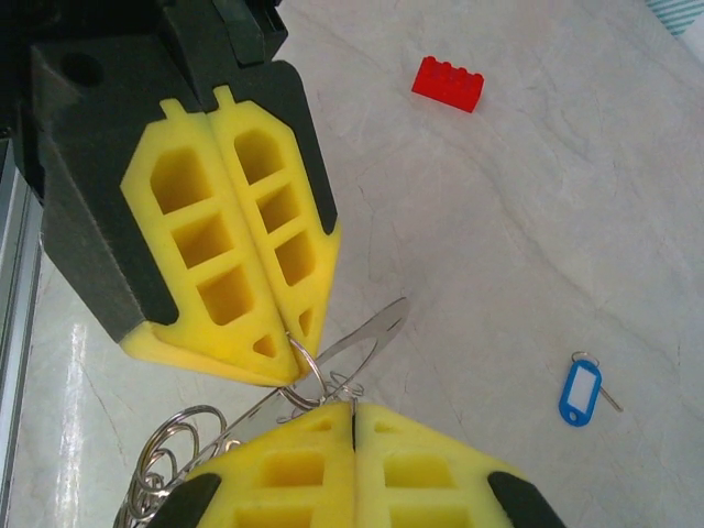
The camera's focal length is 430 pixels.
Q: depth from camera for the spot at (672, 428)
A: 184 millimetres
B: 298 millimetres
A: B
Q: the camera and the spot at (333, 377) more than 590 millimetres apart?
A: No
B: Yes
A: A
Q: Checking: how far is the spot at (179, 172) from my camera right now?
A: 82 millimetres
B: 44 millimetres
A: A
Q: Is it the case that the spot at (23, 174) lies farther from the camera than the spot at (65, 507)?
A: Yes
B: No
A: B
